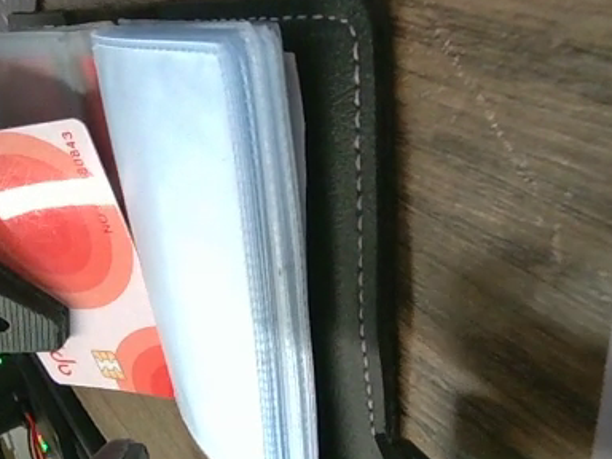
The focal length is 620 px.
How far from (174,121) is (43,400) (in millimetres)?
363

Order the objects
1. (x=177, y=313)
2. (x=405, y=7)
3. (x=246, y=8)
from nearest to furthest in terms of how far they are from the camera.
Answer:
(x=405, y=7) → (x=246, y=8) → (x=177, y=313)

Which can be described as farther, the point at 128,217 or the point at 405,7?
the point at 128,217

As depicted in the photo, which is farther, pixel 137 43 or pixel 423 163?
pixel 137 43

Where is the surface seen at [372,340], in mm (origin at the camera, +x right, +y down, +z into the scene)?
(10, 17, 97)

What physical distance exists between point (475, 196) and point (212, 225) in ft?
0.149

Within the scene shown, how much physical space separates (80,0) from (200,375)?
0.330ft

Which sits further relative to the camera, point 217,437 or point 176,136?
point 217,437

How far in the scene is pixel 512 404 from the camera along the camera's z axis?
0.275 ft

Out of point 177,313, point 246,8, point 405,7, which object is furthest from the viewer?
point 177,313

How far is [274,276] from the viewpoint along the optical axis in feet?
0.322

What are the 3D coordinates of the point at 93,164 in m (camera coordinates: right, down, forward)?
(-0.049, -0.015, 0.141)

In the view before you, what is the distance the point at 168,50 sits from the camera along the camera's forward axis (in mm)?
98

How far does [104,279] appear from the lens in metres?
0.160

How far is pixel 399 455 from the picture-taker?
85mm

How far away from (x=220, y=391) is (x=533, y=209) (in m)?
0.077

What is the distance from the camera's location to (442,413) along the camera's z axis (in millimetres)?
96

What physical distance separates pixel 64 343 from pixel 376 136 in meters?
0.129

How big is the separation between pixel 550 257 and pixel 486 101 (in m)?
0.019

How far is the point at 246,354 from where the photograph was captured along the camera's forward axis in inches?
4.35

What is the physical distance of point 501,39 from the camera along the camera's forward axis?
0.227ft

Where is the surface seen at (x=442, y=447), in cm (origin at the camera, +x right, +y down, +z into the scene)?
(2.1, 3.4, 9.8)

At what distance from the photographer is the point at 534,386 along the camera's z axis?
80 mm
